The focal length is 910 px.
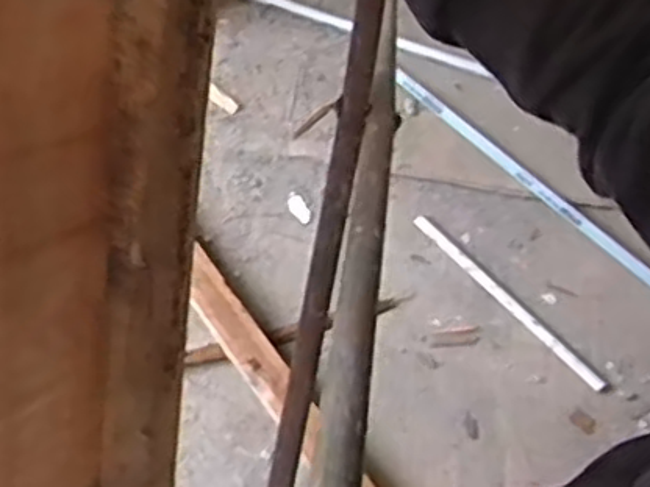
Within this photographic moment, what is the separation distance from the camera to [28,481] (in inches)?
26.48

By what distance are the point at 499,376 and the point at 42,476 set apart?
0.880 m

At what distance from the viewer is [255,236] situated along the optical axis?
1.500 meters

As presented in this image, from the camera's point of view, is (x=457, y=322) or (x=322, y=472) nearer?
(x=322, y=472)

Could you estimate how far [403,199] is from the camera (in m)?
1.535

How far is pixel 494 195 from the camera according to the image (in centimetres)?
152.8

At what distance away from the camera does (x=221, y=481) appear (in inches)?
52.24

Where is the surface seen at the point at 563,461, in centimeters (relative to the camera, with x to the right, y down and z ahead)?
(35.7, 32.7, 137.2)

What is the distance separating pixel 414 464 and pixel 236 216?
49.5 cm

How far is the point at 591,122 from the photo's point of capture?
0.423 m

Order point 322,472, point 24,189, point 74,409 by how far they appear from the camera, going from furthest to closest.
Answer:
point 74,409, point 24,189, point 322,472

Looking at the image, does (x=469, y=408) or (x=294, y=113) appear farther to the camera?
(x=294, y=113)

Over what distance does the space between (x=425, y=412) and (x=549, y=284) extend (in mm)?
297

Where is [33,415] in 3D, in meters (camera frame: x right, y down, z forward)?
(-0.210, 0.125, 0.653)

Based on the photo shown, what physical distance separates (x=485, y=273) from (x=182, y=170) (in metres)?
0.919

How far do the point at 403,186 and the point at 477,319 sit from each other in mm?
263

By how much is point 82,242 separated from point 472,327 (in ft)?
3.027

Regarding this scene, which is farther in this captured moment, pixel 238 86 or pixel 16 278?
pixel 238 86

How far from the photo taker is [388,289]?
1.481m

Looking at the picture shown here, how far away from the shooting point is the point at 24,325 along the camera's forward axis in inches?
23.98

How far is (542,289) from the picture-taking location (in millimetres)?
1473

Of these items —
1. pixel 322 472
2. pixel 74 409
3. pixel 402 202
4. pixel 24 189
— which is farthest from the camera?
pixel 402 202

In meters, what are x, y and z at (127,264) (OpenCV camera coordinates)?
(-0.142, 0.015, 0.652)
